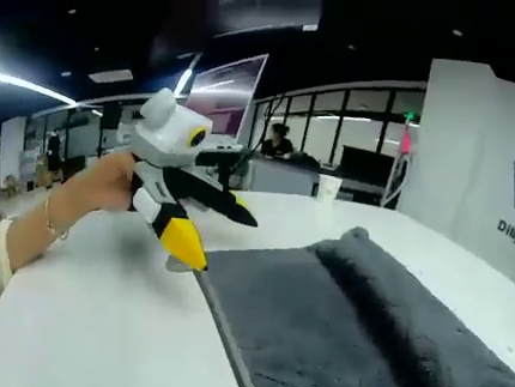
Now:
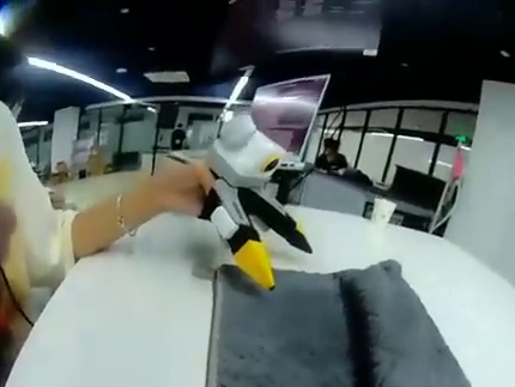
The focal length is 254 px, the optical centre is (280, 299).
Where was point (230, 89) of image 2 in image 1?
[174, 83]
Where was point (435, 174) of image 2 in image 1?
[383, 151]
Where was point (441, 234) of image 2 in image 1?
[393, 207]
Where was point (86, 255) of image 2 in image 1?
[22, 266]
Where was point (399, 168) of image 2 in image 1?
[346, 148]
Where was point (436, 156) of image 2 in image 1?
[384, 134]
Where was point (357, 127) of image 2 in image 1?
[302, 112]
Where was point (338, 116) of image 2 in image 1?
[282, 102]
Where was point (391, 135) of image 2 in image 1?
[336, 118]
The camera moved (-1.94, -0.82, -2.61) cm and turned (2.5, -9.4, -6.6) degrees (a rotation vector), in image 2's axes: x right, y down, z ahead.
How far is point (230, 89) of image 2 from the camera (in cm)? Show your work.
Same point in image 1: (174, 83)
Lens distortion: too large to triangulate
Estimated depth ≈ 415.9 cm
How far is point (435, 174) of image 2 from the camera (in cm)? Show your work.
Same point in image 1: (383, 151)
Lens distortion: too large to triangulate
Estimated depth ≈ 278.8 cm
